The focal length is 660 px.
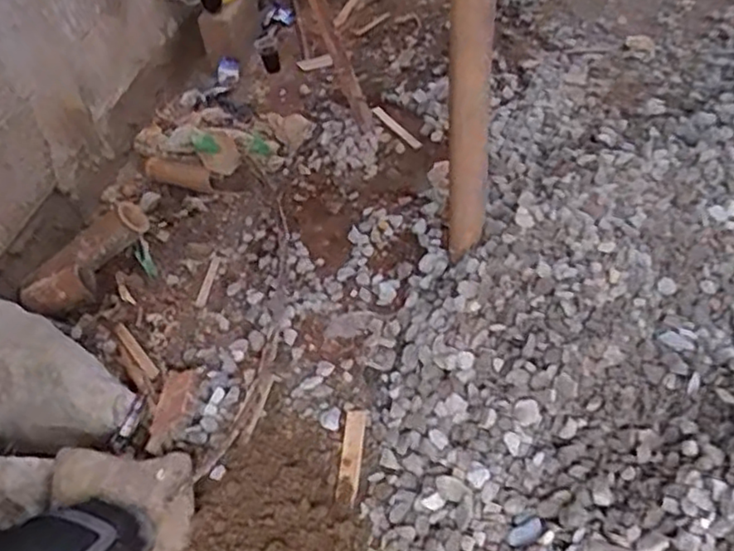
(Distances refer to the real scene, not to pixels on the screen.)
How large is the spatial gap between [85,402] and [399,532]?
2.050 ft

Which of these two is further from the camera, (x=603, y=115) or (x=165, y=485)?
(x=603, y=115)

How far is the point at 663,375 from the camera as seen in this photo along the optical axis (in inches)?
39.85

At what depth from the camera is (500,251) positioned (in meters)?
1.262

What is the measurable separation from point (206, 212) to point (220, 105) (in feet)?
2.334

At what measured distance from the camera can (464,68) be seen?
1061mm

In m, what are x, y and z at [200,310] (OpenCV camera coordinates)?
(-0.364, 0.077, 1.453)

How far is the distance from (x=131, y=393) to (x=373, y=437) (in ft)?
1.499

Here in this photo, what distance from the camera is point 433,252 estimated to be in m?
1.447

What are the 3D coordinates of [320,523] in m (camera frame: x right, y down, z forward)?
(-0.069, 0.371, 0.988)

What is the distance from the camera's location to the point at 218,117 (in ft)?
7.390

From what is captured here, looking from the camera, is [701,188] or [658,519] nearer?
[658,519]

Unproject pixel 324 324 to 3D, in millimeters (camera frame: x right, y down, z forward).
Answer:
(-87, 102, 1362)

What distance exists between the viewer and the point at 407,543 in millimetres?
956

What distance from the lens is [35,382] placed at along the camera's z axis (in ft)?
3.979

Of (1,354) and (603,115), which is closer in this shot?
(1,354)

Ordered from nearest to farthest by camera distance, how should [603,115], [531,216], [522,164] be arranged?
[531,216], [522,164], [603,115]

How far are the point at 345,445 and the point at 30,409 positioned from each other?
1.912ft

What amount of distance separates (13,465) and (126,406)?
0.206 meters

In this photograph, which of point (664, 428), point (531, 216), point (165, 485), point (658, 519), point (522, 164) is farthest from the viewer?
point (522, 164)

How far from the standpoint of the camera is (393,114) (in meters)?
1.959

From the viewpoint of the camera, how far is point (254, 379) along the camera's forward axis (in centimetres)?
126.7

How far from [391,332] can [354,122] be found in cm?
88.6
